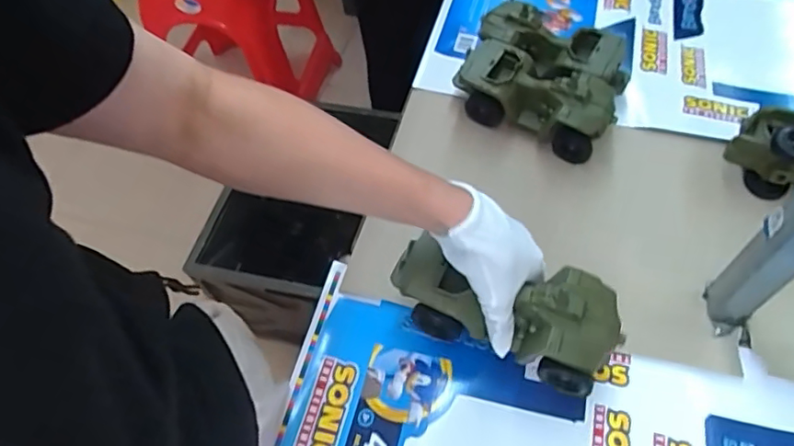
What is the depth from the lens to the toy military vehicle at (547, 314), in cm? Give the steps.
Edges: (401, 254), (617, 348)
Real size parallel to the image plane: about 19.5 cm
Size in the image = sqrt((617 - 401)^2 + (348 - 254)^2) = 236 px
Focal length: about 560 px
Depth = focal length * real size / size in the image = 560 * 19.5 / 236 = 46.3 cm
